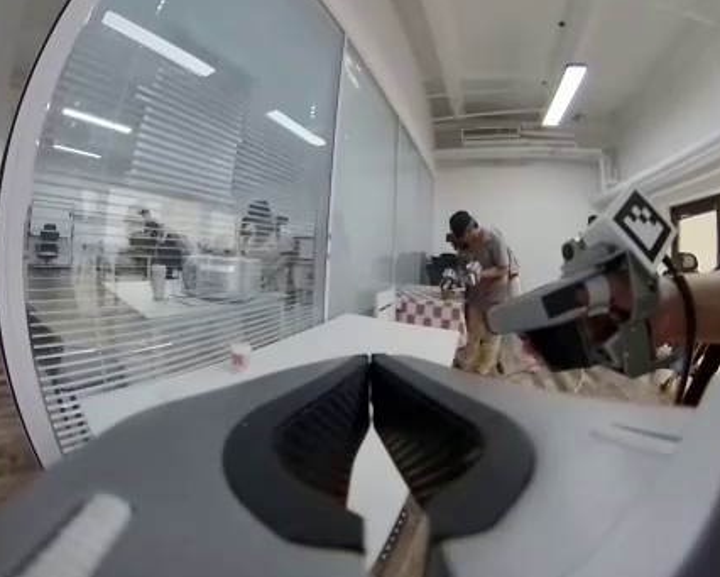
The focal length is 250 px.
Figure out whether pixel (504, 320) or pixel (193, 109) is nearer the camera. pixel (504, 320)
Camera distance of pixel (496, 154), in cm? 336.2 cm
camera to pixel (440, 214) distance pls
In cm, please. 406.8 cm
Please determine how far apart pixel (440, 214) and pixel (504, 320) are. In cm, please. 428.2 cm
